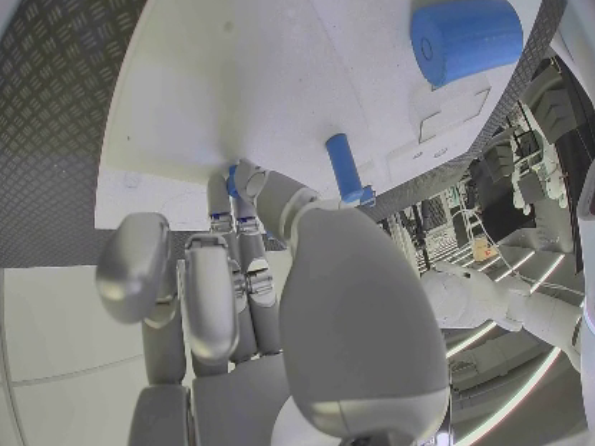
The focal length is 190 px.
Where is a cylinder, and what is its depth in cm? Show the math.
Position in the image: (344, 168)
Endpoints: (335, 135), (354, 201)
Size in pixels = sqrt((354 - 335)^2 + (201 - 135)^2) = 69 px
Actual size: about 4.3 cm
Depth = focal length * actual size / size in pixels = 190 * 4.3 / 69 = 11.8 cm
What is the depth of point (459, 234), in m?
2.405
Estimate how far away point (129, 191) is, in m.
0.123
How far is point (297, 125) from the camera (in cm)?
12.3
